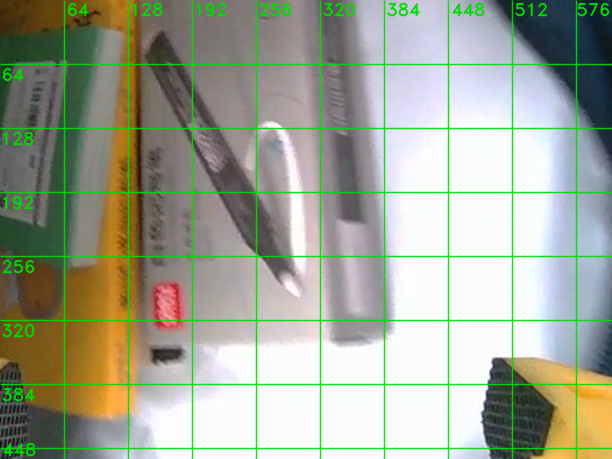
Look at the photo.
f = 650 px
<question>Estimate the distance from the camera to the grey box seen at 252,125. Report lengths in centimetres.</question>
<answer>22.1</answer>
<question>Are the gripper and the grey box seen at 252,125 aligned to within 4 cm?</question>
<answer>yes</answer>
